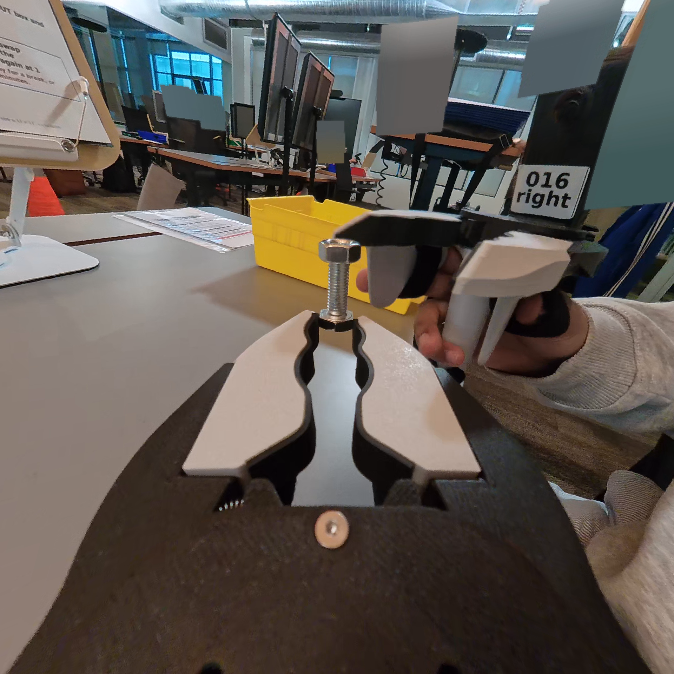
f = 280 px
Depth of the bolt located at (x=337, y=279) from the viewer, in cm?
12.6 centimeters
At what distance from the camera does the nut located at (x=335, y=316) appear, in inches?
5.3 inches
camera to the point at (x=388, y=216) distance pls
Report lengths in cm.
14.5 centimeters
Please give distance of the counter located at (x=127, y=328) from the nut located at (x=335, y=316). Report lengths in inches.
10.2 inches
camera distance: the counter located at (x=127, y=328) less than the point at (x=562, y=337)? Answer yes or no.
No
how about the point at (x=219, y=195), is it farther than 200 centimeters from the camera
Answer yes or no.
Yes
